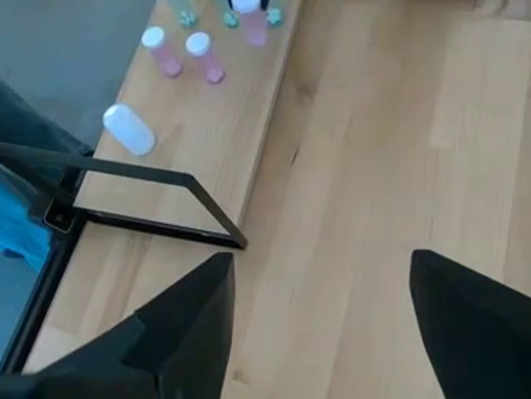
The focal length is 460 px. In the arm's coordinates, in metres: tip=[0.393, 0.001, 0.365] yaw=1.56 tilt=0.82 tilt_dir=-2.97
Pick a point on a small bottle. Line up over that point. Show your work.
Small bottle: at (198, 49)
Going straight down, the gripper lands at: (367, 380)
Error right in the picture ≈ -0.153 m
Error up in the picture ≈ 0.323 m
Picture right, in the arm's axes = (cos(yaw), sin(yaw)) = (cos(1.56), sin(1.56)) = (0.011, 1.000)
Picture up, in the arm's axes = (-sin(yaw), cos(yaw)) = (-1.000, 0.011)
Move = error right × picture right + error up × picture up = -0.153 × (0.011, 1.000) + 0.323 × (-1.000, 0.011) = (-0.325, -0.149) m
New position = tip + move = (0.393, 0.001) + (-0.325, -0.149) = (0.068, -0.148) m
Length of the move = √((-0.325)² + (-0.149)²) = 0.358 m
Lined up before the move (within 0.02 m)? 0.358 ≥ 0.02, so no
